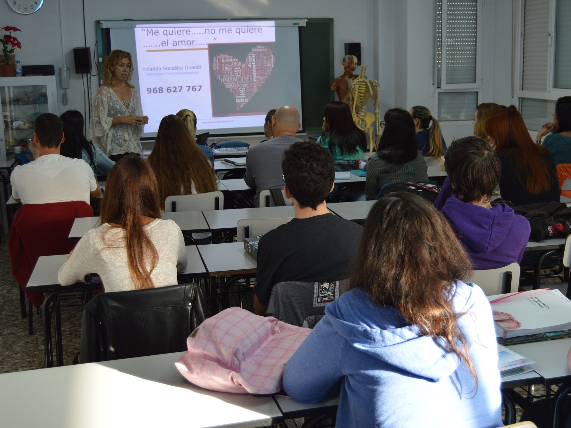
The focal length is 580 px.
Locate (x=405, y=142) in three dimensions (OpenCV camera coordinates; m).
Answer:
(0.83, -0.49, 3.95)

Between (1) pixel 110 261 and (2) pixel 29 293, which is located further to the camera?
(2) pixel 29 293

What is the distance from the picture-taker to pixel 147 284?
2208 mm

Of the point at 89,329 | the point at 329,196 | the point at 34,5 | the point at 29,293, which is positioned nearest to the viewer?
the point at 89,329

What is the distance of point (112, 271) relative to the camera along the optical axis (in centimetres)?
220

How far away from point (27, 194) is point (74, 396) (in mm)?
2297

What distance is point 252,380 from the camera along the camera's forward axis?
1.48 m

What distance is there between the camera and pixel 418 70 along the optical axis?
7.37 m

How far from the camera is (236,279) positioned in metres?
2.81

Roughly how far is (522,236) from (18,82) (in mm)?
5689

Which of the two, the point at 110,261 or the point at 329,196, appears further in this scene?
the point at 329,196

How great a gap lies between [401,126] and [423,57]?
12.6ft

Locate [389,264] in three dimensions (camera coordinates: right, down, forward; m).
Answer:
(0.22, 0.11, 1.20)

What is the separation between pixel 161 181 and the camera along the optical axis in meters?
3.88

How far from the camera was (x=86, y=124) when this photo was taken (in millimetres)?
7000

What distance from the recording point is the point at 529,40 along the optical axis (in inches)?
272

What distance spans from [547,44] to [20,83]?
5884mm

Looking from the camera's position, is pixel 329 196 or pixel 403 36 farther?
pixel 403 36

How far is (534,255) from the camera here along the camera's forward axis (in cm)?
314

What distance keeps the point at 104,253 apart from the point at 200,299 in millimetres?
452

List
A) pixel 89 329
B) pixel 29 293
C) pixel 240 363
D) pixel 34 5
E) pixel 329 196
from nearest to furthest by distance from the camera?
1. pixel 240 363
2. pixel 89 329
3. pixel 29 293
4. pixel 329 196
5. pixel 34 5

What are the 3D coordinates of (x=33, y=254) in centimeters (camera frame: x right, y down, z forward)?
(-153, 25, 352)

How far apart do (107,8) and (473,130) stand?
4.44 meters
